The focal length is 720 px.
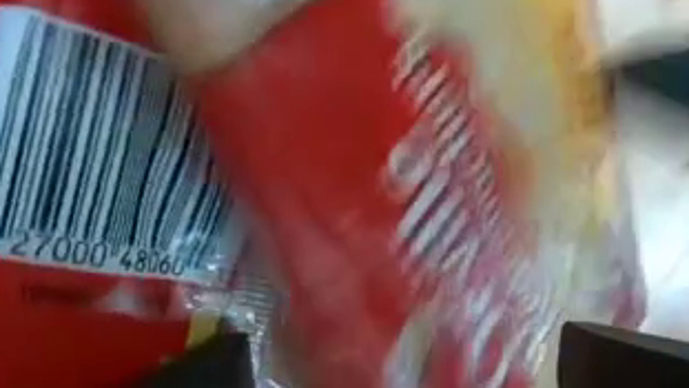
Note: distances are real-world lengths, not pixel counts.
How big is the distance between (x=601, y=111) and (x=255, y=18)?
0.277 ft

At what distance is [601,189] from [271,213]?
0.082m

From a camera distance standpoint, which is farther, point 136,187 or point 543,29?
point 543,29

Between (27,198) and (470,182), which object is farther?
(470,182)

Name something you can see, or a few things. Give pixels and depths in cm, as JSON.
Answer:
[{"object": "barcode-marked packet", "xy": [87, 151], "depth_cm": 9.2}]

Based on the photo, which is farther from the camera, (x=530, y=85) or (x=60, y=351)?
(x=530, y=85)

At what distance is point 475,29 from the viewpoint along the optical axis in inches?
4.89

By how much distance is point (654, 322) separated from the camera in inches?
9.57

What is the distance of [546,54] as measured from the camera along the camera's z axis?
0.453ft

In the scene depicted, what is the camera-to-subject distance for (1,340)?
0.086 m

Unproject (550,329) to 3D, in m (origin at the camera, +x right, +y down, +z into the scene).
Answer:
(0.041, 0.027, 0.141)

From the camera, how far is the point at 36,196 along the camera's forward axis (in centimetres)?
8.8

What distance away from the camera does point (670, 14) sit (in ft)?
0.817

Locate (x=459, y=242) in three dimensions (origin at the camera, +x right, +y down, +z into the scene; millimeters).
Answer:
(20, 8, 122)

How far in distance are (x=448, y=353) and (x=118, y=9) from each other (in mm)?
74

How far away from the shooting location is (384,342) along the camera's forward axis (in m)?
0.112

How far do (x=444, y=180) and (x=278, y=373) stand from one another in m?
0.042

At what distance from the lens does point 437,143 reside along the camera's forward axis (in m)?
0.118
